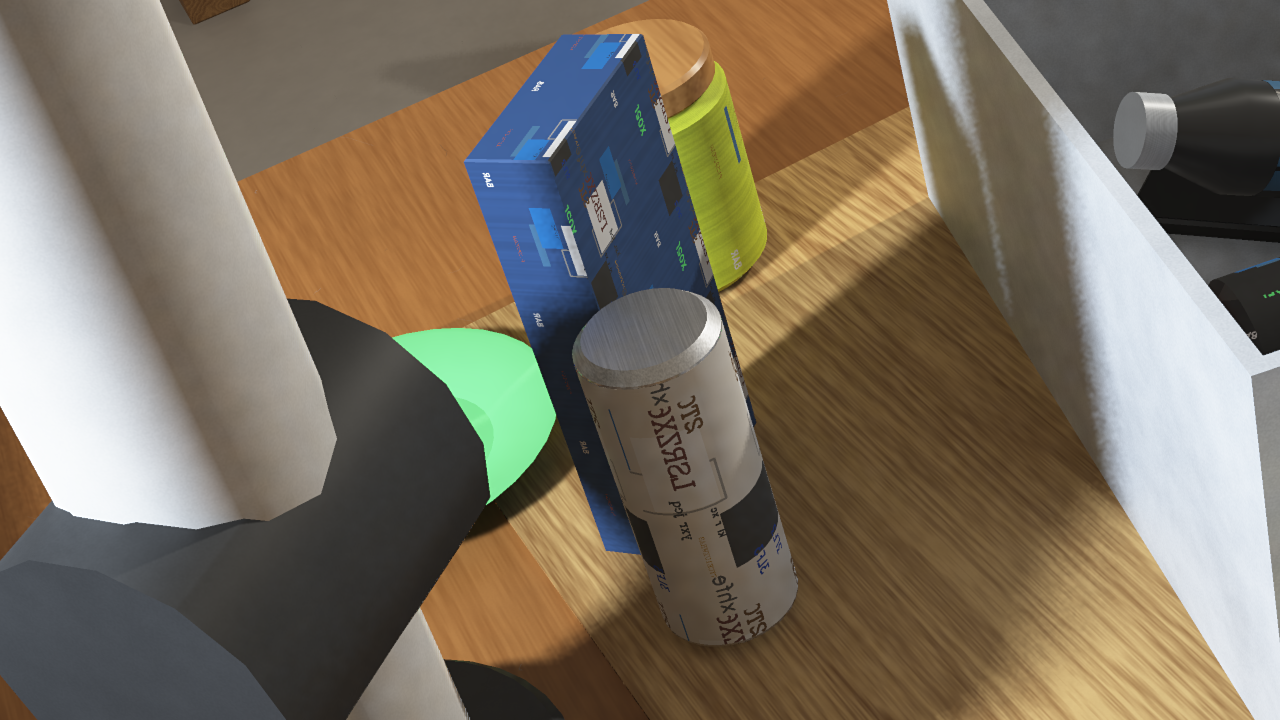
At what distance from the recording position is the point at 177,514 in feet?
1.92

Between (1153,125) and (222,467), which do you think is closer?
(222,467)

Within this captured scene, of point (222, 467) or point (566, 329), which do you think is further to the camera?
point (566, 329)

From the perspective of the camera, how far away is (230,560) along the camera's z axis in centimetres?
58.6

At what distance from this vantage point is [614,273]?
764mm

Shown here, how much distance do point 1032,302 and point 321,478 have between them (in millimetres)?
331

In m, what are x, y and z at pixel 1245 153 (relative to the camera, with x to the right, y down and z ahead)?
(0.234, -0.080, 0.819)

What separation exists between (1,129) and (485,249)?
54.3 centimetres

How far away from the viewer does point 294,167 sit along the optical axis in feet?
3.81

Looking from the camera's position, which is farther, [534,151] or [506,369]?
[506,369]

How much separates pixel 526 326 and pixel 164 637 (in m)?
0.23

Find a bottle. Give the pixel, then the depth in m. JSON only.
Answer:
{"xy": [1206, 135], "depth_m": 0.820}

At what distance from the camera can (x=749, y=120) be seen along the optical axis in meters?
1.08

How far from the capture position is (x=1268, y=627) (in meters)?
0.64

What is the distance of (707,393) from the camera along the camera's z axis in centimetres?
71.7

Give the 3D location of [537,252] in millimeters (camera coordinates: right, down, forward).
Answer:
(-36, -38, 748)

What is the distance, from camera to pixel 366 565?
2.025ft

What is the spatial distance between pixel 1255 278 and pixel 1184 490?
0.12 metres
